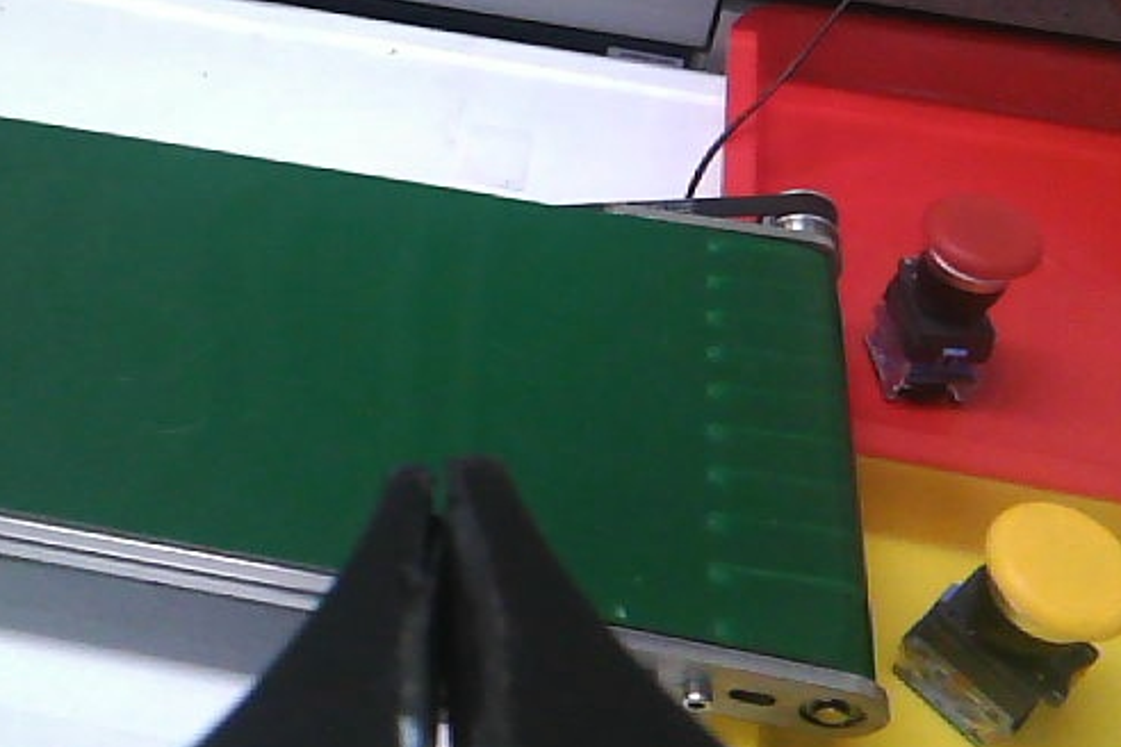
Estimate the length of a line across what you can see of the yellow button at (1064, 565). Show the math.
Actual size ≈ 3.6 cm
Edges: (1064, 506), (1064, 641)
Size in pixels = 641 - 506 = 135 px
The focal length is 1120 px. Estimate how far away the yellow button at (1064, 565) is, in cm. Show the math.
Distance = focal length × actual size / size in pixels = 1120 × 3.6 / 135 = 29.9 cm
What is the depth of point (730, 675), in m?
0.280
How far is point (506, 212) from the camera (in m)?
0.380
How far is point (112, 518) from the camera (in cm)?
29.7
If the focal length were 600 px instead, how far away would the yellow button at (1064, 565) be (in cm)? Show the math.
Distance = focal length × actual size / size in pixels = 600 × 3.6 / 135 = 16.0 cm
